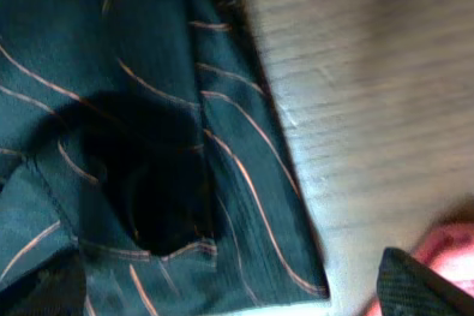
Prompt: whats the distance gripper tips -> the black garment @ (63, 126)
Answer in centimetres. Roughly is fine. Digits only.
Response: 7

